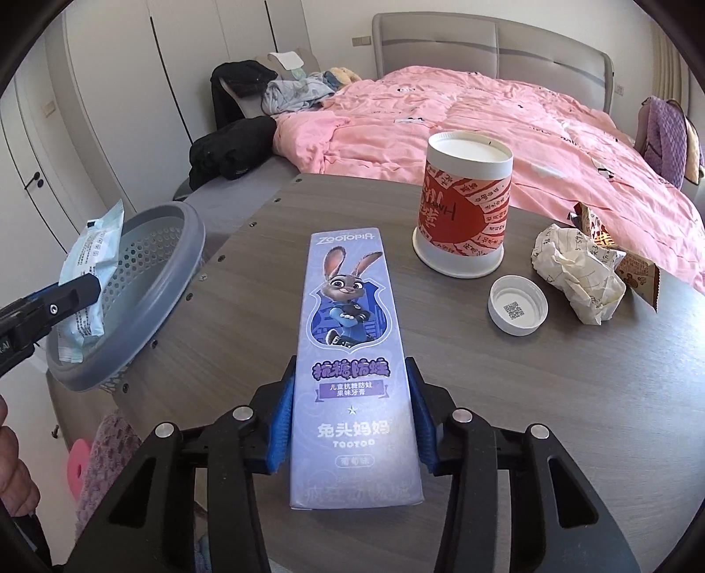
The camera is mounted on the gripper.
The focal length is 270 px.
quick q: the white cap near (518, 305) under 0.06 meters from the cam? no
Given the purple toothpaste box near (350, 335) and the spot at (524, 113), return the one farther from the camera. spot at (524, 113)
how far away is the round wooden table near (551, 397) from the camera in this shot
I need it in m. Digits only. 0.113
Could you work out the distance between the round wooden table near (551, 397) and the purple toothpaste box near (350, 335) (m)? Digits only. 0.118
